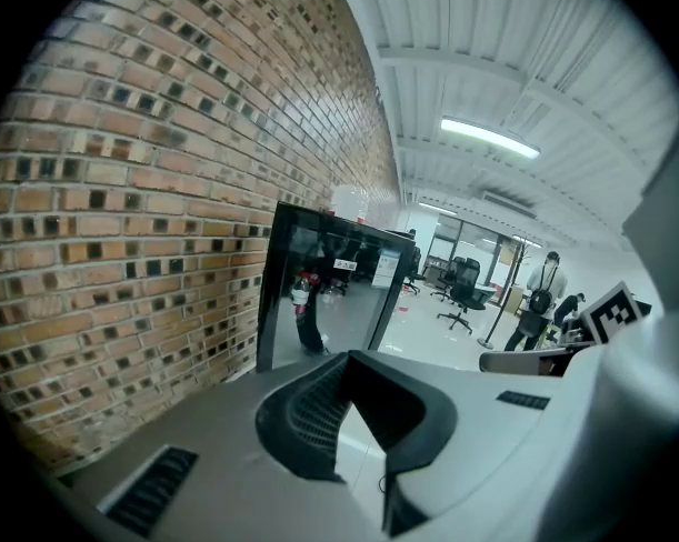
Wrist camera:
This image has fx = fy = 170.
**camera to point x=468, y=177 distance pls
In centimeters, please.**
about 275.9 centimetres

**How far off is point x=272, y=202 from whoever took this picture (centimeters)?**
about 68.9 centimetres

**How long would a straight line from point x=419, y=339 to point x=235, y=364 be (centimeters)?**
about 198.4 centimetres

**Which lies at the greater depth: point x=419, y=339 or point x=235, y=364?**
point x=419, y=339

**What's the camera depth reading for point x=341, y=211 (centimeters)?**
about 101.3 centimetres

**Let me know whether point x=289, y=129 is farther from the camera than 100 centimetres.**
no

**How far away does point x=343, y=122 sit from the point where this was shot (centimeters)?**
about 88.1 centimetres

